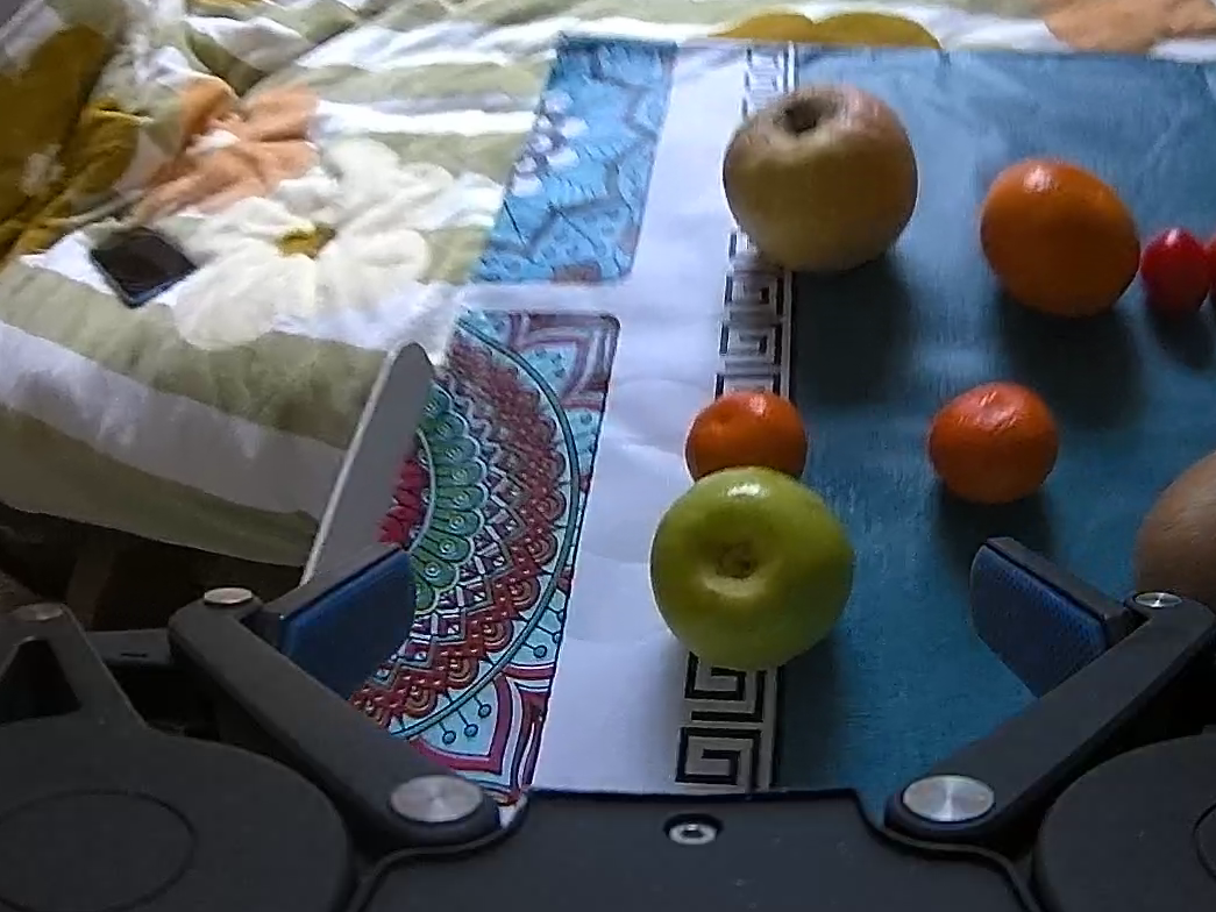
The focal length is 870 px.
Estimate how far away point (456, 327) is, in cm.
33.3
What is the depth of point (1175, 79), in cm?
40.8
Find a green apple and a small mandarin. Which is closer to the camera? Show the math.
Green apple: pixel (751, 565), depth ≈ 21.1 cm
Small mandarin: pixel (745, 436), depth ≈ 25.6 cm
Compare the depths: 21.1 < 25.6
Closer to the camera: green apple
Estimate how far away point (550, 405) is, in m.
0.305
